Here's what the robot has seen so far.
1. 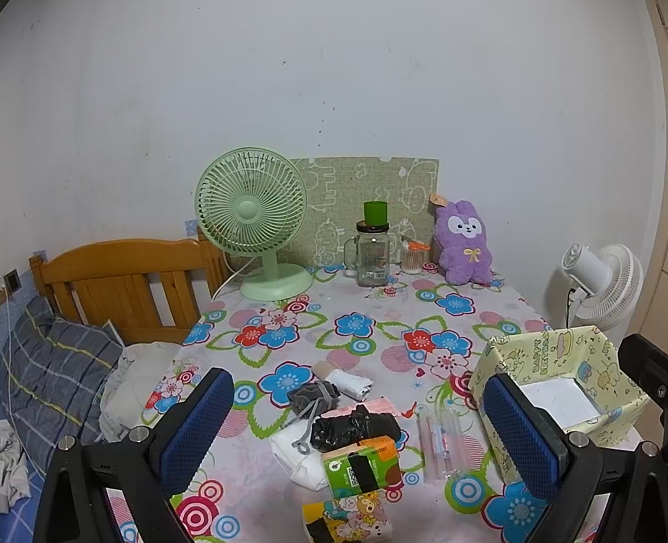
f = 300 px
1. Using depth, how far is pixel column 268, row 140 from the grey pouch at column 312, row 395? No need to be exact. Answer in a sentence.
The distance separating pixel column 268, row 140 and the grey pouch at column 312, row 395 is roughly 61cm.
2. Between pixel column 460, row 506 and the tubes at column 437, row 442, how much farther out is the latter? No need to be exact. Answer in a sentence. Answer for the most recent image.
The additional distance from the camera to the tubes at column 437, row 442, beyond pixel column 460, row 506, is 8cm.
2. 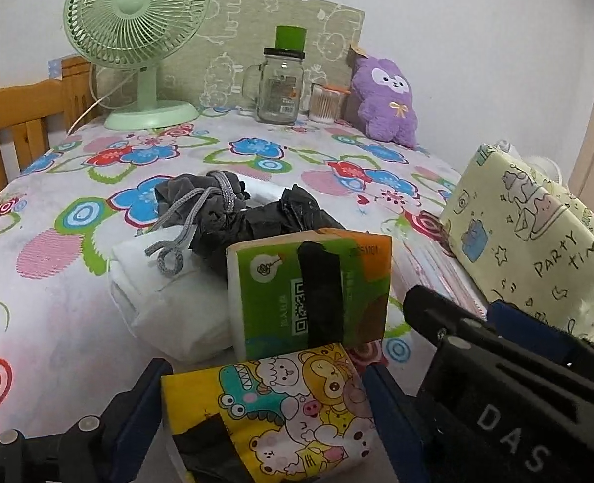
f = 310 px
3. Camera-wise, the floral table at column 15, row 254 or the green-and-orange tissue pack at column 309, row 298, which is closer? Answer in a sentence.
Of the two, the floral table at column 15, row 254 and the green-and-orange tissue pack at column 309, row 298, the one nearest the camera is the green-and-orange tissue pack.
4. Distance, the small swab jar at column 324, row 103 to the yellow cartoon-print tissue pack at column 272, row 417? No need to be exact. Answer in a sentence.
The direct distance between the small swab jar at column 324, row 103 and the yellow cartoon-print tissue pack at column 272, row 417 works out to 60cm.
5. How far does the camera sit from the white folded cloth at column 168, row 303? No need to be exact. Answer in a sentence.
The white folded cloth at column 168, row 303 is at a depth of 12cm.
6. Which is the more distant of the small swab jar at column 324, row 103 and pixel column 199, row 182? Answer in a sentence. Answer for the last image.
Depth comparison of the small swab jar at column 324, row 103 and pixel column 199, row 182: the farther is the small swab jar at column 324, row 103.
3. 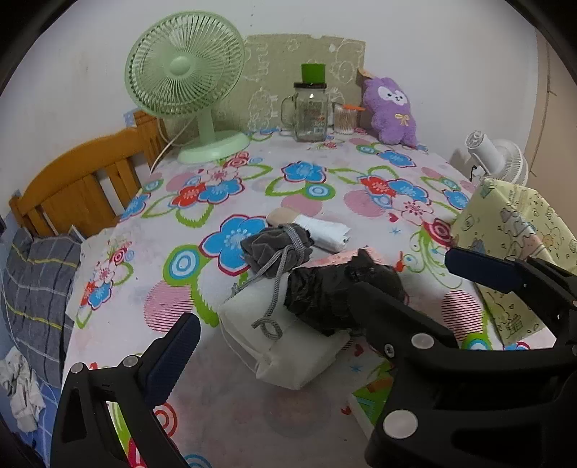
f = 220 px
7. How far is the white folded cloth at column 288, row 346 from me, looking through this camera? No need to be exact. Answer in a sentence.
The distance from the camera to the white folded cloth at column 288, row 346 is 14cm.
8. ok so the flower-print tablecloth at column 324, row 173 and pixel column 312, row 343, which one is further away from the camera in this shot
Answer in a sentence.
From the camera's viewpoint, the farther of the flower-print tablecloth at column 324, row 173 and pixel column 312, row 343 is the flower-print tablecloth at column 324, row 173.
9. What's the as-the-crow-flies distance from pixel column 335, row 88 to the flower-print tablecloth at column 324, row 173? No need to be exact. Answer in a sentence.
The distance from pixel column 335, row 88 to the flower-print tablecloth at column 324, row 173 is 36cm.
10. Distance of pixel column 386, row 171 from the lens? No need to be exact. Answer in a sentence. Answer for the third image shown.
The camera sees pixel column 386, row 171 at a depth of 36cm.
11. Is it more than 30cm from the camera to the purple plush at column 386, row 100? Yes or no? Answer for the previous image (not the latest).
Yes
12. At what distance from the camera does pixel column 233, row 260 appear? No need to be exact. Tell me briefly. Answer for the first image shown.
Pixel column 233, row 260 appears at a camera distance of 81cm.
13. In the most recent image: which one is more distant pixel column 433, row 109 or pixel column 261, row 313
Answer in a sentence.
When pixel column 433, row 109 and pixel column 261, row 313 are compared by camera distance, the farther is pixel column 433, row 109.
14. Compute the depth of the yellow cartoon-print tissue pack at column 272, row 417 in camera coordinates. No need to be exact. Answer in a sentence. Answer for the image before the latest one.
The picture puts the yellow cartoon-print tissue pack at column 272, row 417 at a depth of 9cm.
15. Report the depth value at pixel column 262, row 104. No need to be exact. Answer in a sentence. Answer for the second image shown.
Relative to the camera, pixel column 262, row 104 sits at a depth of 50cm.
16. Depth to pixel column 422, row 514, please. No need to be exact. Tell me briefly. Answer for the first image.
The scene depth at pixel column 422, row 514 is 21cm.
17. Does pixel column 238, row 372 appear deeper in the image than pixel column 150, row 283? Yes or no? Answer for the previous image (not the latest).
No
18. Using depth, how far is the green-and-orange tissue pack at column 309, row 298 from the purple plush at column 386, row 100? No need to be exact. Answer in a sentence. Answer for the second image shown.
The estimated distance from the purple plush at column 386, row 100 to the green-and-orange tissue pack at column 309, row 298 is 56cm.
